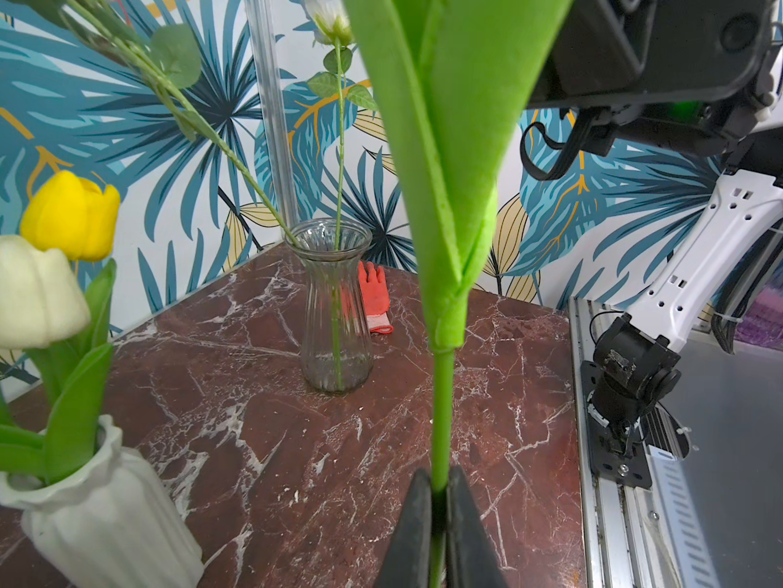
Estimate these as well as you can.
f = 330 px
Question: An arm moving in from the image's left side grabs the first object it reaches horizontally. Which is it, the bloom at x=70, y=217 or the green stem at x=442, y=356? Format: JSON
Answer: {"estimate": "the bloom"}

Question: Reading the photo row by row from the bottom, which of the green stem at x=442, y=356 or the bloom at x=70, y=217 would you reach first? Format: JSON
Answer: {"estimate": "the green stem"}

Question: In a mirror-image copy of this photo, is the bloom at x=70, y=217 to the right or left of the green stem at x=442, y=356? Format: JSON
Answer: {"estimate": "right"}

